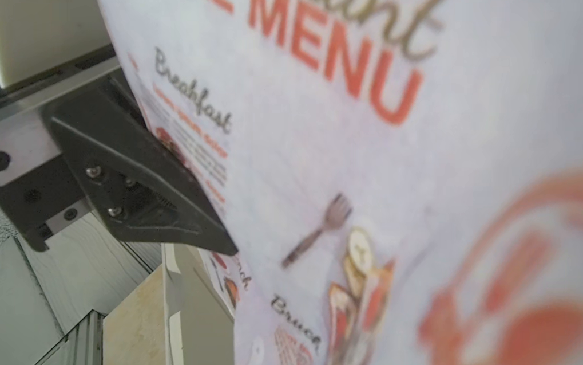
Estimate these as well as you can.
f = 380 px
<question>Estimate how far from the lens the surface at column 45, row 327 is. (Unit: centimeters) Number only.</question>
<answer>76.4</answer>
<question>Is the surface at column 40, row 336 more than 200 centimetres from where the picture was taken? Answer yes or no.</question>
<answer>No</answer>
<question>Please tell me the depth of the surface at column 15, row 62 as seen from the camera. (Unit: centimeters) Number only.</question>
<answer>13.7</answer>
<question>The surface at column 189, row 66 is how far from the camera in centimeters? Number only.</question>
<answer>7.4</answer>
